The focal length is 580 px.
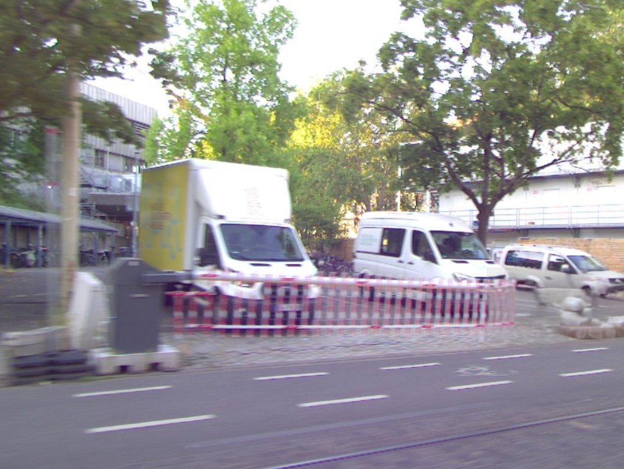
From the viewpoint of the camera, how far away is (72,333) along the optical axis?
906 cm

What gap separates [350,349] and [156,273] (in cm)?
310

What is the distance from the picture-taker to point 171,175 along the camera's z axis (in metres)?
13.3

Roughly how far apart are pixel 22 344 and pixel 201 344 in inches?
94.6

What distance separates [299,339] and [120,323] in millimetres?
2888

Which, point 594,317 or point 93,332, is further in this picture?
point 594,317

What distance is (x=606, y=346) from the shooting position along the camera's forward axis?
901cm

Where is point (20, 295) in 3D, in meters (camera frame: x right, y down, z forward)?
(-6.49, 1.32, 13.49)

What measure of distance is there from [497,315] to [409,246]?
3.15 metres

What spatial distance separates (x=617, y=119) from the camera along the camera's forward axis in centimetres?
1387

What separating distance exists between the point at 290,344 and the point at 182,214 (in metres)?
4.73

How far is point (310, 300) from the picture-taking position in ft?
29.9

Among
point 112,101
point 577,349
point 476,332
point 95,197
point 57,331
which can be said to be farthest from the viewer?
point 95,197

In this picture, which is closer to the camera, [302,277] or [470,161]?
[302,277]

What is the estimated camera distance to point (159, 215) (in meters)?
14.2

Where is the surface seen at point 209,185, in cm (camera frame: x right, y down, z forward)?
(-204, -95, 1191)

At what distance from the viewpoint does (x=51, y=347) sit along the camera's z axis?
7224 mm

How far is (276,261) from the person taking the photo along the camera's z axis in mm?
10842

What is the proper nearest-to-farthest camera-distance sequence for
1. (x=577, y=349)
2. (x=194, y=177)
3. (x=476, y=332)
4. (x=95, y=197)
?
(x=577, y=349), (x=476, y=332), (x=194, y=177), (x=95, y=197)

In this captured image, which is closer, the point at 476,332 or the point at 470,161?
the point at 476,332

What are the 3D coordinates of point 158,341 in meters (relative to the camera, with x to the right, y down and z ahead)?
(-2.03, 1.37, 7.86)

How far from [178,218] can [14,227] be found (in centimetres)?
2393

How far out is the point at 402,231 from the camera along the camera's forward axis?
15.5 m
